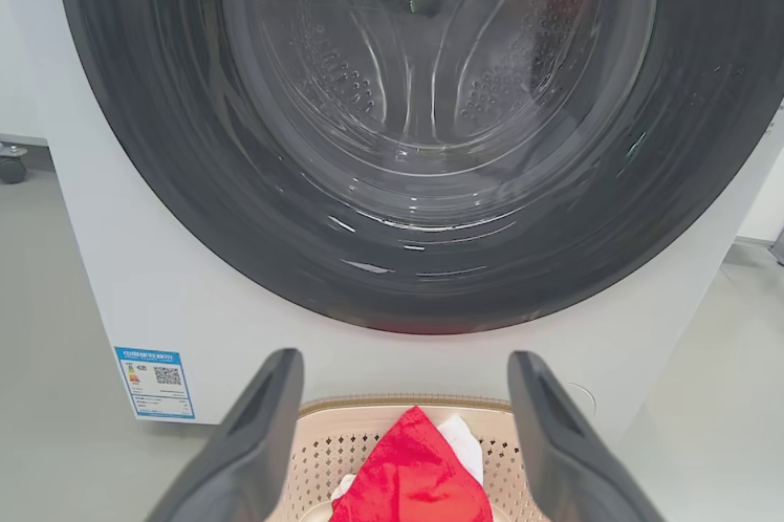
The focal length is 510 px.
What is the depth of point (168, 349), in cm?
49.1
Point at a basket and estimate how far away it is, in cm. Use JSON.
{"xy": [343, 428], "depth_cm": 47.2}
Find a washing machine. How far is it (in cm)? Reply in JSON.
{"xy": [408, 118], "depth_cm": 41.6}
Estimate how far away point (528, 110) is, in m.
0.40
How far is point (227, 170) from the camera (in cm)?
37.1
